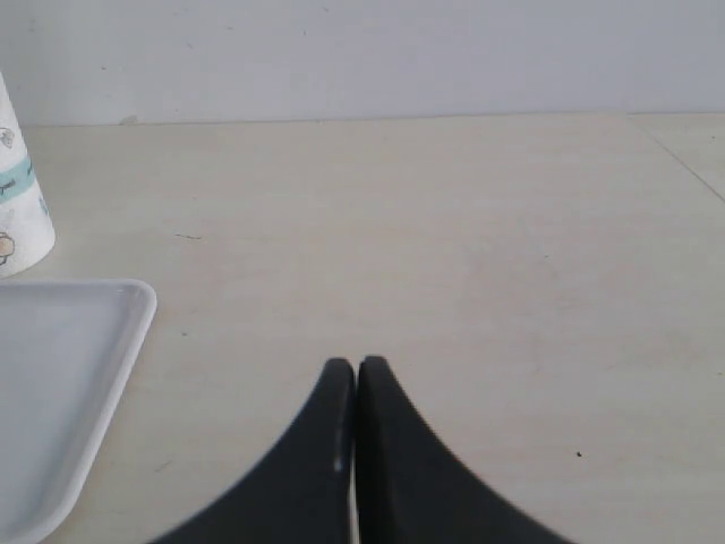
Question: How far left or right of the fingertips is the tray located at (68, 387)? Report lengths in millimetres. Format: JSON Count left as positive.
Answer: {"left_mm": 167}

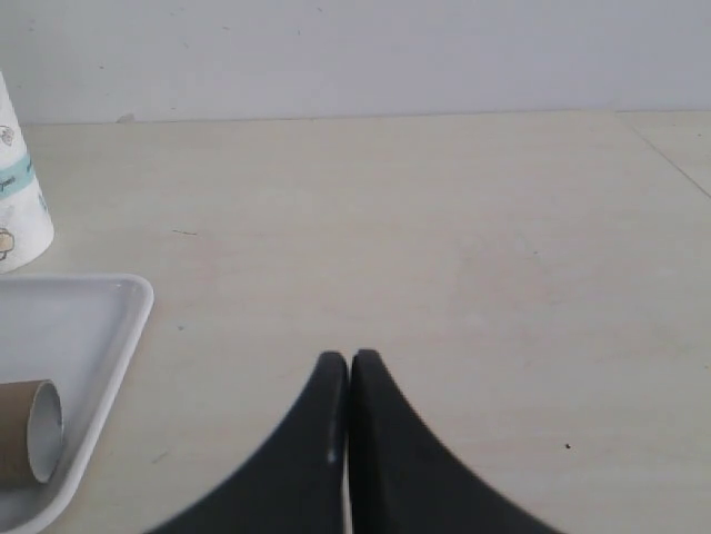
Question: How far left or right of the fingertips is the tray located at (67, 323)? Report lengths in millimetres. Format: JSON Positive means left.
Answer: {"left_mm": 187}

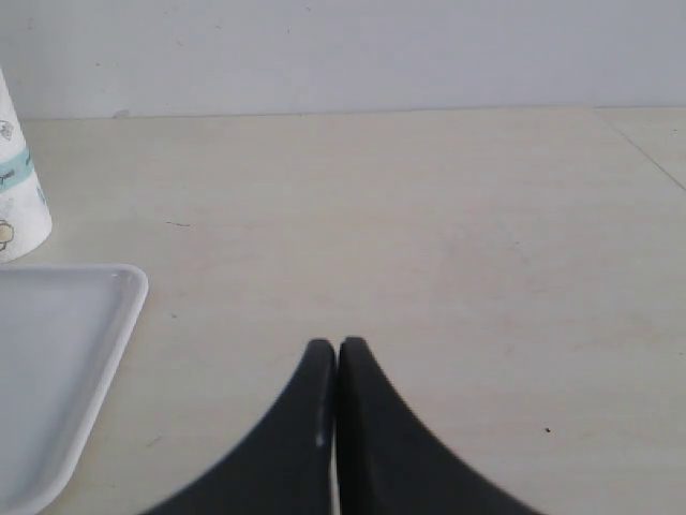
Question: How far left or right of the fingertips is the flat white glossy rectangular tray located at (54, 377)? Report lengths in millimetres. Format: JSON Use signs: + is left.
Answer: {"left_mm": 170}

